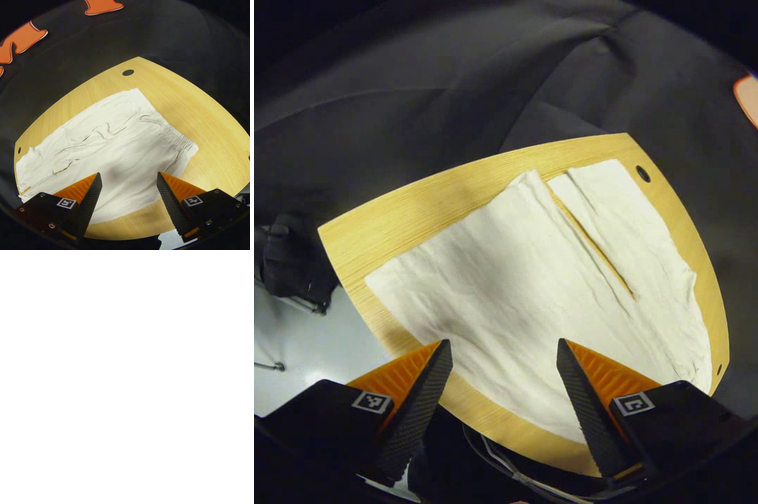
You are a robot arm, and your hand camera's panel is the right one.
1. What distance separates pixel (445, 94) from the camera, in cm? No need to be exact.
Estimated at 39 cm.
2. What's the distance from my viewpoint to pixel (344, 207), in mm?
Estimated at 658 mm.
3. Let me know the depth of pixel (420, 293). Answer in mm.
It's 198 mm away.
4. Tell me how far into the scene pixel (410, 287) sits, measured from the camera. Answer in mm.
197 mm or so.
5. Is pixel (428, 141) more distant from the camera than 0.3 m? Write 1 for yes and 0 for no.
1
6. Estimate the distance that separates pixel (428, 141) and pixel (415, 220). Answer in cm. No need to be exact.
Straight line: 46 cm.
